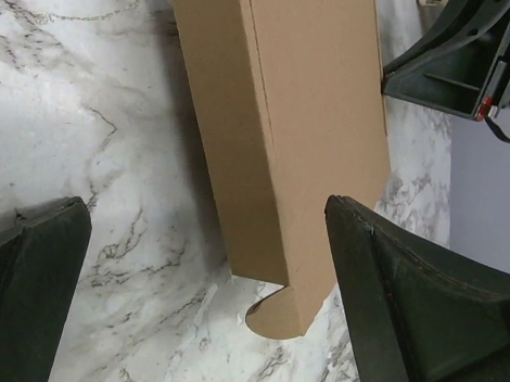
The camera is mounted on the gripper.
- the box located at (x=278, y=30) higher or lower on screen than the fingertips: higher
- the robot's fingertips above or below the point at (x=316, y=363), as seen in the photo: above
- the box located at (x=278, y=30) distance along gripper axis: 67 mm
